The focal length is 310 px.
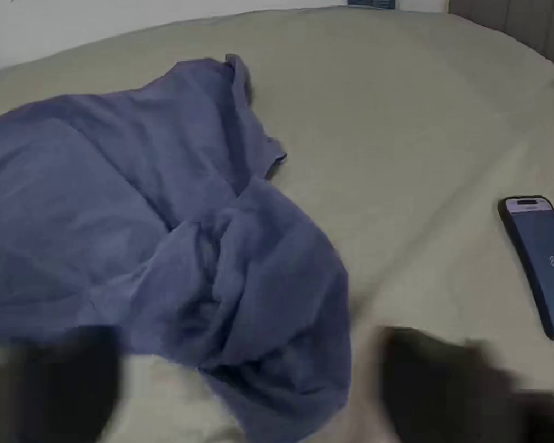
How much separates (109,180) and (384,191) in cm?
27.3

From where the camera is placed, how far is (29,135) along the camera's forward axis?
35.6cm

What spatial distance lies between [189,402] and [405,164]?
0.949 ft

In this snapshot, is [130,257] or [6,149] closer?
[130,257]

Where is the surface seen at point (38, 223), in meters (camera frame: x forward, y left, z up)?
(0.259, 0.245, -0.008)

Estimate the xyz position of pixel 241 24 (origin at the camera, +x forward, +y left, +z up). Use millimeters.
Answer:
(705, 89, 517)

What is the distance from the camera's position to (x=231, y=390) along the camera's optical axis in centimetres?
16.7

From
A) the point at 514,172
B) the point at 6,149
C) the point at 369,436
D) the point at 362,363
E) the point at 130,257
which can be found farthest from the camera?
the point at 6,149

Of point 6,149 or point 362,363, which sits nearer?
point 362,363

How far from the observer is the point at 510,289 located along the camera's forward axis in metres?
0.211

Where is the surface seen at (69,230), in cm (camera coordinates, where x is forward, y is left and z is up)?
(25.1, 19.5, -1.3)

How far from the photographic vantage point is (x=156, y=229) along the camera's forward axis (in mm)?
243

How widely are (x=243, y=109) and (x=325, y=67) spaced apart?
0.778ft

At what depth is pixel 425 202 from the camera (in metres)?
0.272

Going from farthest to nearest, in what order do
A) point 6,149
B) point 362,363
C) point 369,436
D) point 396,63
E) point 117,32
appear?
point 117,32 > point 396,63 > point 6,149 > point 362,363 > point 369,436

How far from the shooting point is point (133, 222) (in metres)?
0.250

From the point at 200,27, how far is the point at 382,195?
75.0 centimetres

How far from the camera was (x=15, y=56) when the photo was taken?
81.6 centimetres

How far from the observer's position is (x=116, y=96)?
15.23 inches

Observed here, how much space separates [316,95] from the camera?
1.329 feet

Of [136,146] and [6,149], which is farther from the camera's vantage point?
[6,149]

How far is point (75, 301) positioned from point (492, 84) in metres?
0.623

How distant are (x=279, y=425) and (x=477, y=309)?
0.167m
